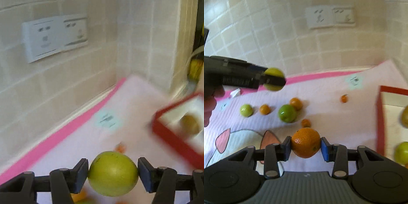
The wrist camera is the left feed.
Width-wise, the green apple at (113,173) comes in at 4.3 centimeters.
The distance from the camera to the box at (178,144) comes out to 34.8 centimeters.
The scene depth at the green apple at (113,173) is 12.7 centimeters.
